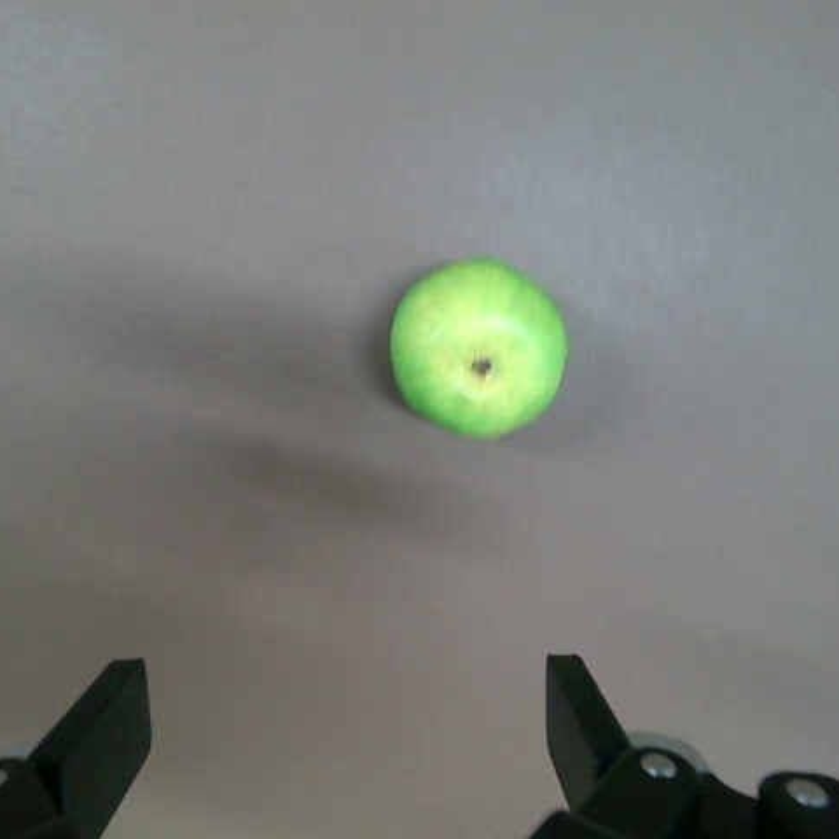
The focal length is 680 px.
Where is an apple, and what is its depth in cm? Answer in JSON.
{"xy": [479, 345], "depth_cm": 26.8}
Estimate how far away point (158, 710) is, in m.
0.394
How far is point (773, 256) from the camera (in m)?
0.314
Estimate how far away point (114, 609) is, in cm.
38.3
